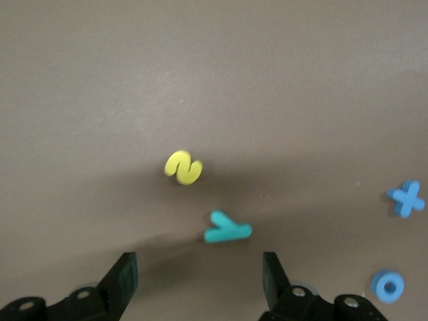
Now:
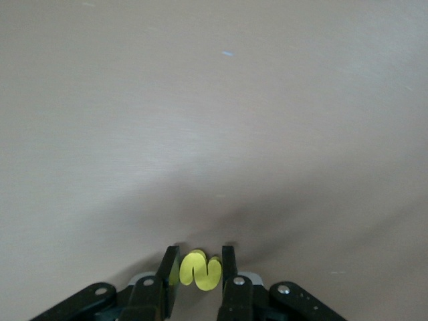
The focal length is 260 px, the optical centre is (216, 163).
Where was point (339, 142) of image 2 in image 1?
[298, 85]
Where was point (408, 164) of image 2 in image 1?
[352, 123]
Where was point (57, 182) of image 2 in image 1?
[33, 45]
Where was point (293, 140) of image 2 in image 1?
[258, 71]
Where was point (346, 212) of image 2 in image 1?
[285, 147]
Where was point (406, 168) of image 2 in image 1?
[349, 125]
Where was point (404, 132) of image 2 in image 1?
[358, 94]
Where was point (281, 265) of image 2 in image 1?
[216, 175]
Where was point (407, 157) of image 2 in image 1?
[353, 116]
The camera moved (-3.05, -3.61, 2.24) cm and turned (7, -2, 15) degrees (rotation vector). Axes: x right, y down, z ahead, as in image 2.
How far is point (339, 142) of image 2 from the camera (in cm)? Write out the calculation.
Match in image 1: (298, 85)
Lens distortion: small
With the camera's turn undone = (298, 85) rotated by (-7, 2, -15) degrees = (287, 99)
Parallax in x = 287 − 339 = -52 px
Pixels from centre = 287 − 216 = 71 px
Depth = (focal length × move right − pixels from centre × move ahead) ÷ parallax = (260 × (-3.05) − 71 × 2.24) ÷ (-52) = (-793 − 159.04) ÷ (-52) = -952.04 ÷ (-52) = 18.3 cm
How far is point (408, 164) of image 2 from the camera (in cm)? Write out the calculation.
Match in image 1: (352, 123)
Lens distortion: small
With the camera's turn undone = (352, 123) rotated by (-7, 2, -15) degrees = (350, 119)
Parallax in x = 350 − 408 = -58 px
Pixels from centre = 350 − 216 = 134 px
Depth = (focal length × move right − pixels from centre × move ahead) ÷ parallax = (260 × (-3.05) − 134 × 2.24) ÷ (-58) = (-793 − 300.16) ÷ (-58) = -1093.16 ÷ (-58) = 18.8 cm
